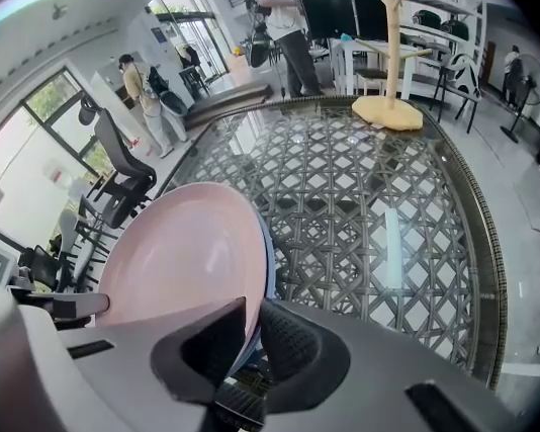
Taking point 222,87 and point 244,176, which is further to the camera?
point 222,87

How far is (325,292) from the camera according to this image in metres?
0.143

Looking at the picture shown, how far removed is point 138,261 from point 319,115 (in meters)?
0.440

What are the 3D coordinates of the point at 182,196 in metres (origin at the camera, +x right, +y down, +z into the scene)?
(-0.107, -0.025, 0.170)

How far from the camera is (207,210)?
159 millimetres

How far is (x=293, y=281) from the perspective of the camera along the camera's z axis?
158 mm

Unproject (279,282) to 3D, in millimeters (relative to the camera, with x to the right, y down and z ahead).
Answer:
(12, 75, 161)

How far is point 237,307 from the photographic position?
3.00 inches

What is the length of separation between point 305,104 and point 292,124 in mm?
103

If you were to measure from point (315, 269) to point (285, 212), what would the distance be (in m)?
0.085

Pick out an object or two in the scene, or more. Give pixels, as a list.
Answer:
- blue plate [270,263]

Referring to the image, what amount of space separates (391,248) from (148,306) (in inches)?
11.27

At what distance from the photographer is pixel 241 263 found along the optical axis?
130 mm

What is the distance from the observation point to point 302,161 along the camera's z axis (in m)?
0.254

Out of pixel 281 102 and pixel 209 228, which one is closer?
pixel 209 228

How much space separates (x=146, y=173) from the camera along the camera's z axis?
94.8cm

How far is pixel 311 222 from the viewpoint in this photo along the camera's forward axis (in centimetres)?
19.1

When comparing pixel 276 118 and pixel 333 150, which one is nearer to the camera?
pixel 333 150
